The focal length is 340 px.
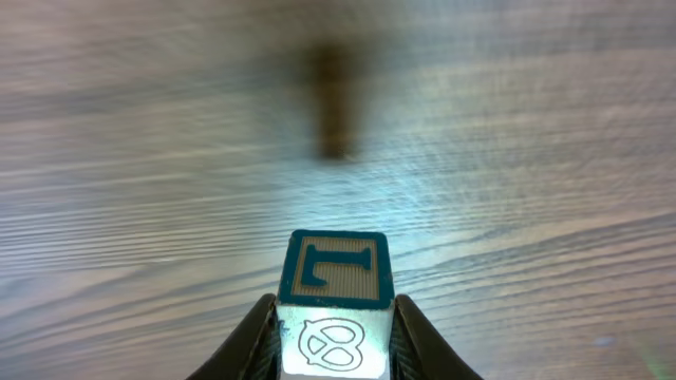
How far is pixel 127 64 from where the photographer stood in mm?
122

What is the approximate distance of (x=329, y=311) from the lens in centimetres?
8.4

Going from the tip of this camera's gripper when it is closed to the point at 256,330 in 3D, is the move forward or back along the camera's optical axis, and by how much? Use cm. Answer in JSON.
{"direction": "back", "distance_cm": 2.3}

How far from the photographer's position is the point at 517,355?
206 millimetres

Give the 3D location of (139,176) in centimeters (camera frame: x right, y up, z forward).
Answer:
(-8.4, 0.5, 14.6)

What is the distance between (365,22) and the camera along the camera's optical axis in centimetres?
11.4

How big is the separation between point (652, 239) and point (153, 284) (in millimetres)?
246

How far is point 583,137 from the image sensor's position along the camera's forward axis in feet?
0.438

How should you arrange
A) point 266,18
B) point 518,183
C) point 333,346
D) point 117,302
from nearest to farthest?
1. point 333,346
2. point 266,18
3. point 518,183
4. point 117,302

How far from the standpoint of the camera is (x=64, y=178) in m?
0.148

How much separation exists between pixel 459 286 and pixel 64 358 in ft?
0.813

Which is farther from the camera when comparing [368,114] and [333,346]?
[368,114]

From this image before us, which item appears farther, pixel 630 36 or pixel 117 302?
pixel 117 302

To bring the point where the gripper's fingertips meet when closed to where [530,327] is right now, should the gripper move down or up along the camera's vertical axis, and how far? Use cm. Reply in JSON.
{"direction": "down", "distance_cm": 4.4}

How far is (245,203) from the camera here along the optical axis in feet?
0.500

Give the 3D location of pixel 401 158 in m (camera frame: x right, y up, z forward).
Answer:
(0.027, 0.012, 0.140)

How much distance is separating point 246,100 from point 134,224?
85mm

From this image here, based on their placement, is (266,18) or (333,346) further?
(266,18)

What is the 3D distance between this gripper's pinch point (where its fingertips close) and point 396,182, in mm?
68

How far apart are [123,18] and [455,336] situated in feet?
0.715

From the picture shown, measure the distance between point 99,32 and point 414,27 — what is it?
108mm

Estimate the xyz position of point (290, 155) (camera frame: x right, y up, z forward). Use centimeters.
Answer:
(-1.8, 1.3, 14.0)

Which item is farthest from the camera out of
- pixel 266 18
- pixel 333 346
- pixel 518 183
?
pixel 518 183

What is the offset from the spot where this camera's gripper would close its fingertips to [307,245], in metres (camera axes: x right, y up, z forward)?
(-0.008, 0.018, 0.007)

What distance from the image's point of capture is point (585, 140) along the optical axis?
134mm

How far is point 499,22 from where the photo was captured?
113 mm

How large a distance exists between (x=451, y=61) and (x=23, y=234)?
20.8 centimetres
